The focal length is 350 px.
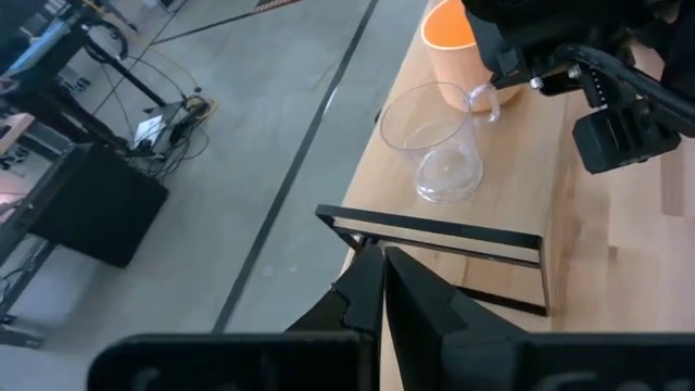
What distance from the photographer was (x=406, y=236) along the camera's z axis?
31.8 centimetres

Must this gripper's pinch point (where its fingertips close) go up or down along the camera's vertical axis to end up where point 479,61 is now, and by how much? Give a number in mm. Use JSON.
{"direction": "up", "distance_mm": 139}

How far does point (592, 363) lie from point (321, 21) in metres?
3.09

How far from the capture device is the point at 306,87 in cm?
238.4

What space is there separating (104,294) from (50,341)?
470 mm

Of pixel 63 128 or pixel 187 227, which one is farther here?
pixel 63 128

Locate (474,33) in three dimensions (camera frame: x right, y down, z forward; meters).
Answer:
(0.069, -0.092, 0.194)

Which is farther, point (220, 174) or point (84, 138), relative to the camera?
point (84, 138)

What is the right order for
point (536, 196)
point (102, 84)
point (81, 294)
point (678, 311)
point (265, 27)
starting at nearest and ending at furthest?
point (536, 196) < point (678, 311) < point (81, 294) < point (265, 27) < point (102, 84)

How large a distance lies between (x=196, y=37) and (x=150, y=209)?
236.9cm

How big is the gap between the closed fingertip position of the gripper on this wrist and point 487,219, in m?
0.22

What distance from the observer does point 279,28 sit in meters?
3.04

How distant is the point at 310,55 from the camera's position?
2579 millimetres

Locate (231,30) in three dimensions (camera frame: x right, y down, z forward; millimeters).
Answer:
(-1183, -1679, 3488)

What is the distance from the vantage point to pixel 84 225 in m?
2.06

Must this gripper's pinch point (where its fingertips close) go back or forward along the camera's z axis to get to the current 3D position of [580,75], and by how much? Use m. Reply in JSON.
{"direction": "forward", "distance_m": 0.090}

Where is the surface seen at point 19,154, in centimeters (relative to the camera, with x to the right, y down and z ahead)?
(-245.7, -33.0, 258.2)

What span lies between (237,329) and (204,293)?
340 mm

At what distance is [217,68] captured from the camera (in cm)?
317.0

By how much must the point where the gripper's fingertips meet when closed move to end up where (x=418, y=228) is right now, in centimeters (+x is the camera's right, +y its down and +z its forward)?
(4.6, 0.5, 18.1)

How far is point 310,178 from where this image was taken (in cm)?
191.1

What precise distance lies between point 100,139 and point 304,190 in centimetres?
184.3

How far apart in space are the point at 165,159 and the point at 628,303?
2.97 metres

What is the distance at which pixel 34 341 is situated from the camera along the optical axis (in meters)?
2.31

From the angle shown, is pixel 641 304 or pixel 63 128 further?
pixel 63 128

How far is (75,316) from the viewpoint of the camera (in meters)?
2.26

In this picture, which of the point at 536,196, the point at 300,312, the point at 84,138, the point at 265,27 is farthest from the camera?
the point at 265,27
